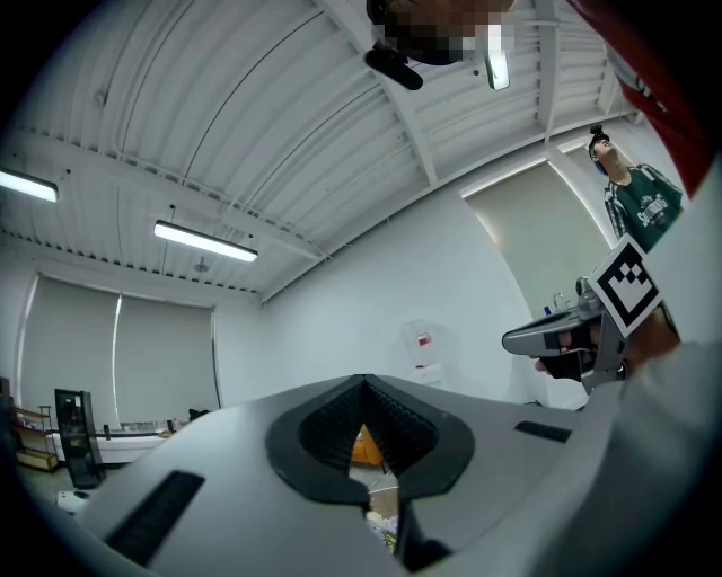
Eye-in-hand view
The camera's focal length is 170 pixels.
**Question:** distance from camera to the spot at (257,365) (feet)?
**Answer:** approx. 9.1 feet

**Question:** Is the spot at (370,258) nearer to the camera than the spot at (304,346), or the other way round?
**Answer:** the spot at (370,258)

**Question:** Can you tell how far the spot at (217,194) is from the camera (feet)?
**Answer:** approx. 4.4 feet

